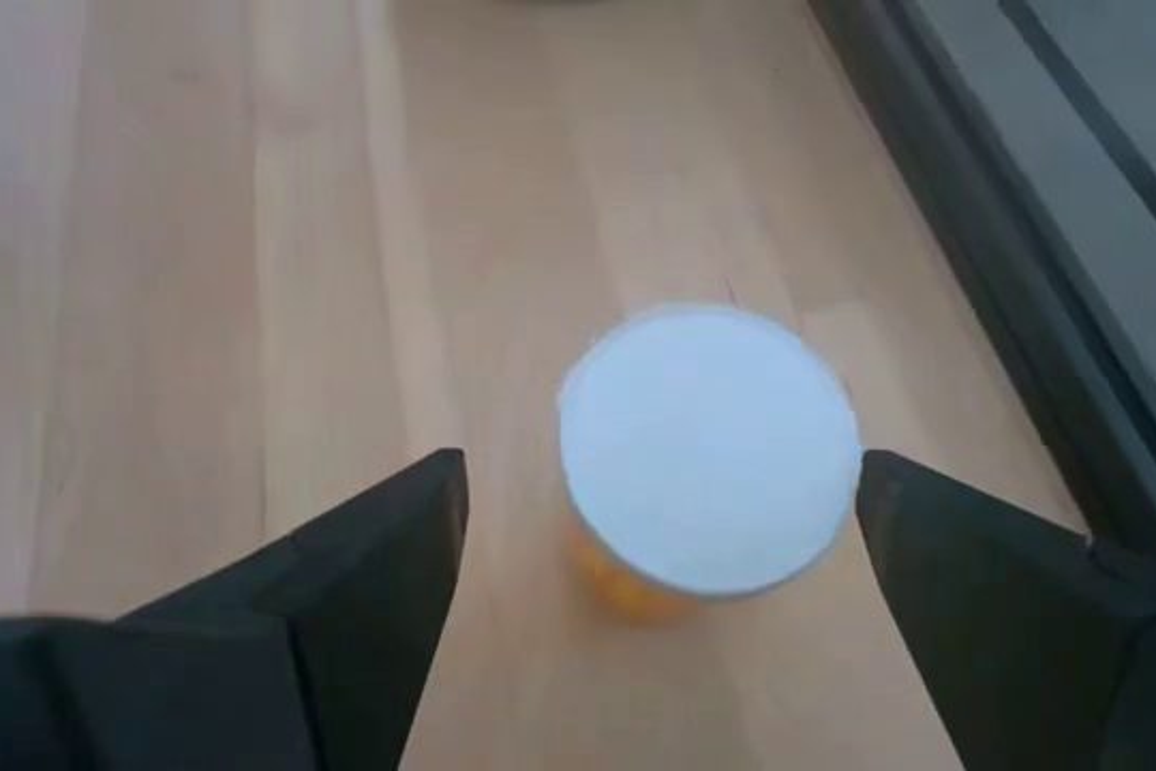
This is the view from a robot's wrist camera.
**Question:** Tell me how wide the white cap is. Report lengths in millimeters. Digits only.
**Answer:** 45

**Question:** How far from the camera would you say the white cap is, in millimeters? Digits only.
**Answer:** 103

